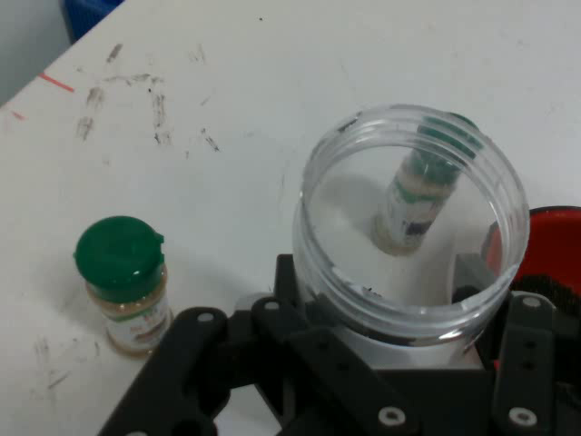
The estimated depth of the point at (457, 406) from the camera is 0.106 m.
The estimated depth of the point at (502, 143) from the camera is 0.445 m.
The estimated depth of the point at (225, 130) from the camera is 0.421 m.
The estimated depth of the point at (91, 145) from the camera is 0.399 m.
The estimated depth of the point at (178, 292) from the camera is 0.346 m.
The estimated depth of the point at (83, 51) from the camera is 0.449 m.
